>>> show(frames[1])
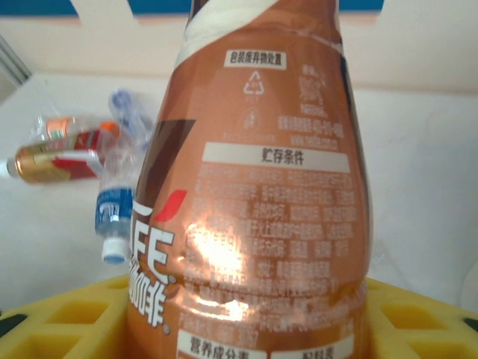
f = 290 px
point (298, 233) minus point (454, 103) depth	-407 millimeters
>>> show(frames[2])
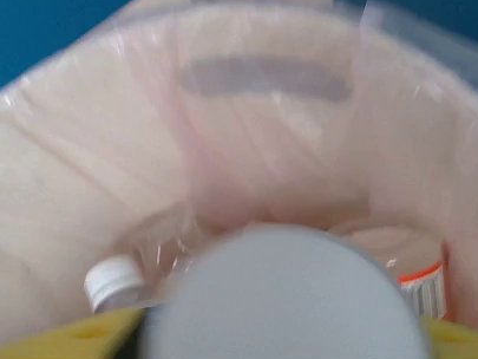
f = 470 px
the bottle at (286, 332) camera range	64 millimeters
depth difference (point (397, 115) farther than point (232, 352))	118 millimeters
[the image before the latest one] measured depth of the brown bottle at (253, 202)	56 millimeters
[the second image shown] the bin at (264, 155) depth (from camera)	276 millimeters
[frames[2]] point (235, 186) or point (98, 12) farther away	Point (98, 12)
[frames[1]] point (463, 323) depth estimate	61 millimeters
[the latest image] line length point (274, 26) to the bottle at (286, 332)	155 millimeters
